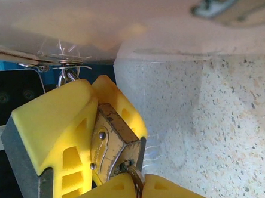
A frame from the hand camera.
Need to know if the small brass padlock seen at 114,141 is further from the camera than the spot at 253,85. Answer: no
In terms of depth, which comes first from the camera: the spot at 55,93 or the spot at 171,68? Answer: the spot at 55,93
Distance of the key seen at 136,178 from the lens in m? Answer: 0.086 metres
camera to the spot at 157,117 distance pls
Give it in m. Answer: 0.297 metres
